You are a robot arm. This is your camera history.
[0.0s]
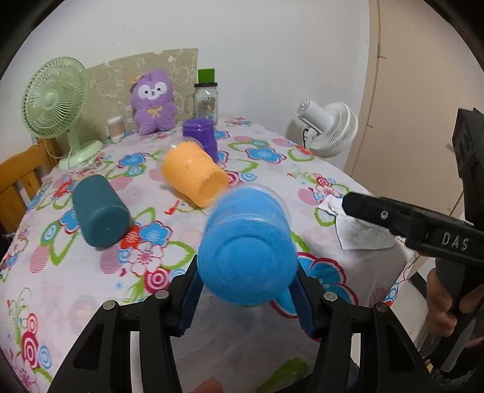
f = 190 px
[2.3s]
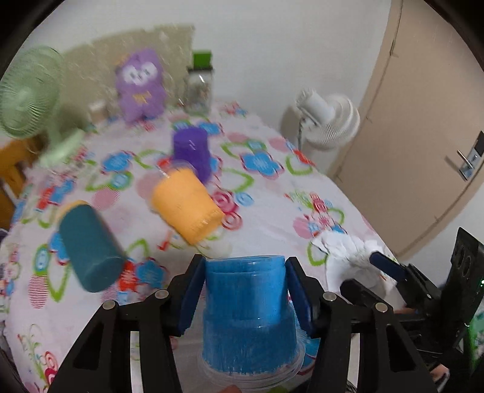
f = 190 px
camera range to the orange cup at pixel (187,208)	19.0 centimetres
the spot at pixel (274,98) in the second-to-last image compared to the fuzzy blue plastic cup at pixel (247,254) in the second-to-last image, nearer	The fuzzy blue plastic cup at pixel (247,254) in the second-to-last image
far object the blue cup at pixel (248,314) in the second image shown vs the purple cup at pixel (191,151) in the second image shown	The purple cup
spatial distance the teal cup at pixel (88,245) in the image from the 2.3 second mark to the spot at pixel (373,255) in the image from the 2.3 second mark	32.8 centimetres
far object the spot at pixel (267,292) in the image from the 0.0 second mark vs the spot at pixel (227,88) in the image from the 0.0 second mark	The spot at pixel (227,88) in the image from the 0.0 second mark
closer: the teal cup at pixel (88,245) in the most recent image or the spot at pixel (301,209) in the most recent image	The teal cup at pixel (88,245) in the most recent image
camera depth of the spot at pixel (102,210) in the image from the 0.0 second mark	15.1 centimetres
